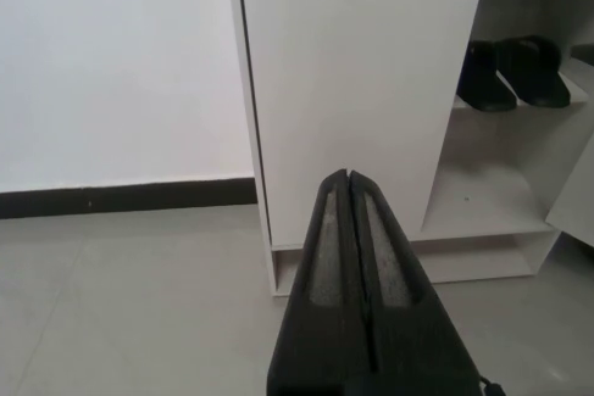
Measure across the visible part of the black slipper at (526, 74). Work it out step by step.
Real size ≈ 6.9 cm
Edges: (506, 80), (558, 67)
Apparent size = √((558 - 506)² + (80 - 67)²) = 54 px
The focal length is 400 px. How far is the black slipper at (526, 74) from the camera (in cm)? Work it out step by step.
Depth = focal length × real size / apparent size = 400 × 6.9 / 54 = 51.1 cm
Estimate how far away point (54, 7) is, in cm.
53.5
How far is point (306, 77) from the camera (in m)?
0.386
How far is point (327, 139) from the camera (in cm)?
43.6
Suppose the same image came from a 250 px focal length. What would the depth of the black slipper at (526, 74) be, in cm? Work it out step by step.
Depth = focal length × real size / apparent size = 250 × 6.9 / 54 = 31.9 cm
